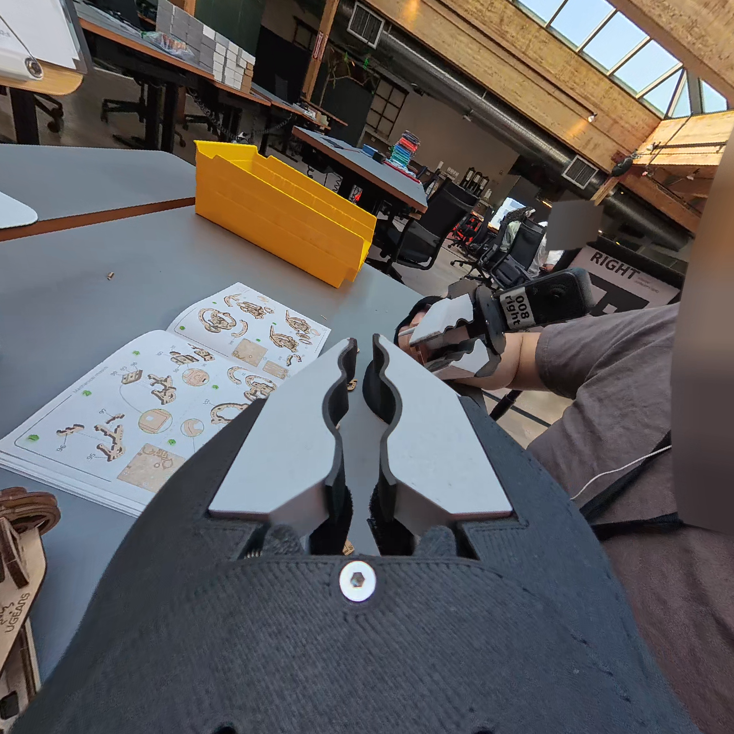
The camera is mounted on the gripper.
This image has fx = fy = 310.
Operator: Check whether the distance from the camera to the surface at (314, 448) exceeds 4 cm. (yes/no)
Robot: Yes
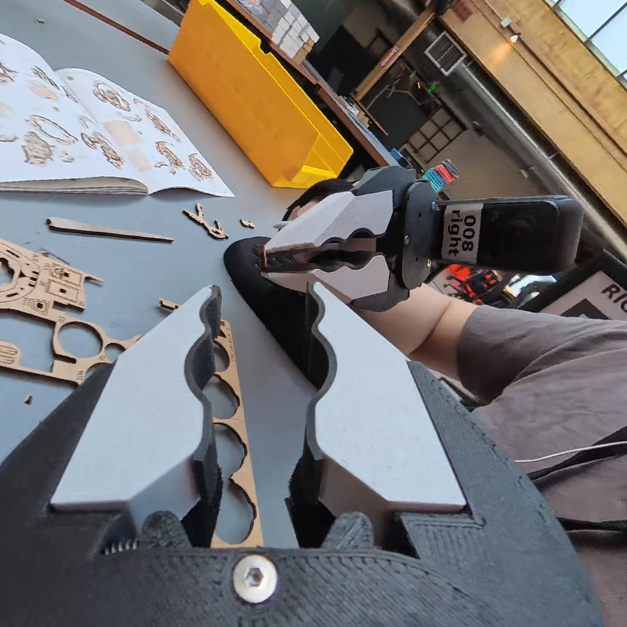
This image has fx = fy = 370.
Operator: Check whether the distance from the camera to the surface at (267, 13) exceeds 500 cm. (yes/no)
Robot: No
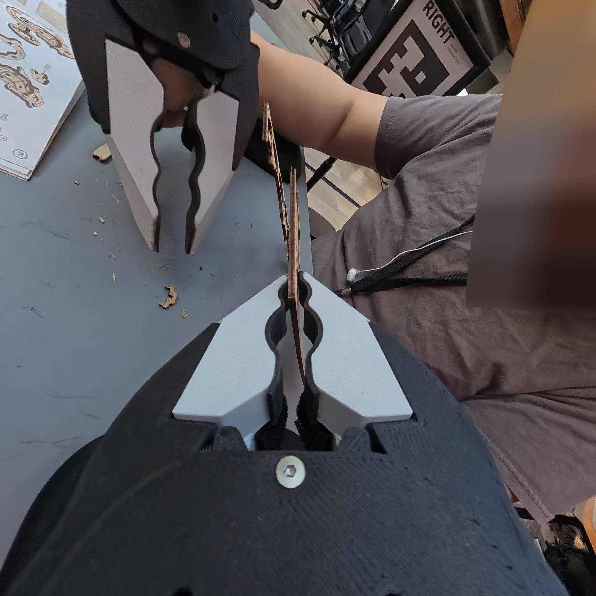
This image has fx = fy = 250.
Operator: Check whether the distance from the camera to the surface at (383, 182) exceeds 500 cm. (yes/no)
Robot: No
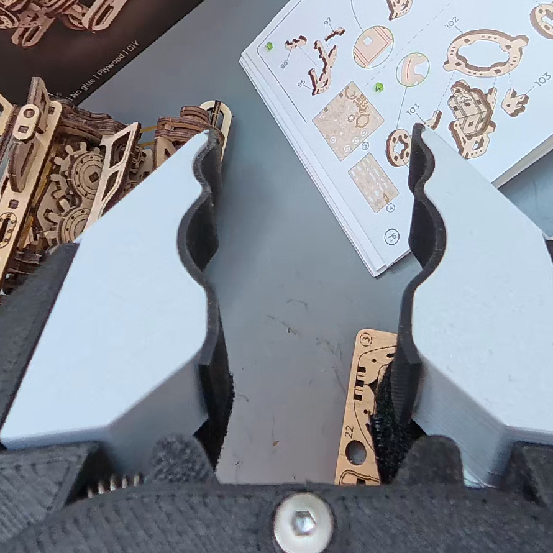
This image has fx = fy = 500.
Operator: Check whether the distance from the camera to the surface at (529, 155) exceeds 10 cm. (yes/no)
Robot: Yes
